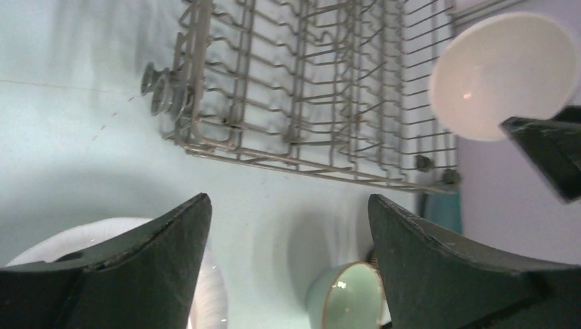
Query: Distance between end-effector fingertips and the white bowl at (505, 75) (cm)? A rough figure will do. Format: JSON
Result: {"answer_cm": 27}
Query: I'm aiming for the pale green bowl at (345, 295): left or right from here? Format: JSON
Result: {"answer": "right"}
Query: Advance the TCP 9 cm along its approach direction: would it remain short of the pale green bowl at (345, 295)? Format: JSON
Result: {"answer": false}
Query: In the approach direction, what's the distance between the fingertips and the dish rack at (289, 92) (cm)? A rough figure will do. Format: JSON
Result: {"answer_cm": 24}
